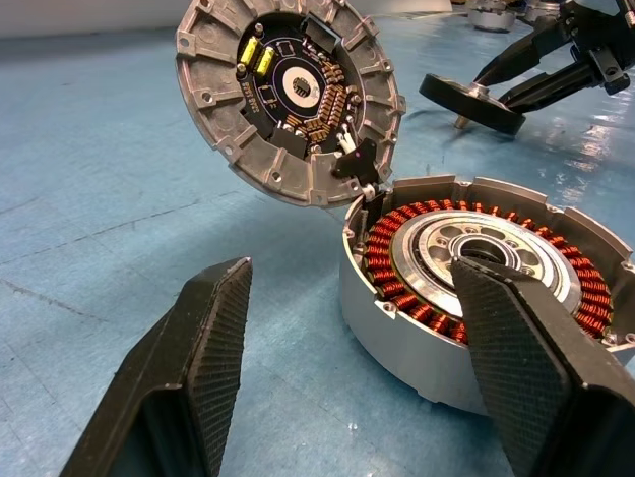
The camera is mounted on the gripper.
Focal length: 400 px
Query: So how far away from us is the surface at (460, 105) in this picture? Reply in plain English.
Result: Depth: 11.4 inches.
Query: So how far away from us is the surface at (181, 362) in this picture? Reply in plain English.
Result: Depth: 2.5 inches.
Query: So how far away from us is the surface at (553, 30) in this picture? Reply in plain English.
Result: Depth: 10.7 inches.
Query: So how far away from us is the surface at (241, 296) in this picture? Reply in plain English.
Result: Depth: 4.1 inches.
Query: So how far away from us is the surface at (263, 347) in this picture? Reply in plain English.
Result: Depth: 5.0 inches.
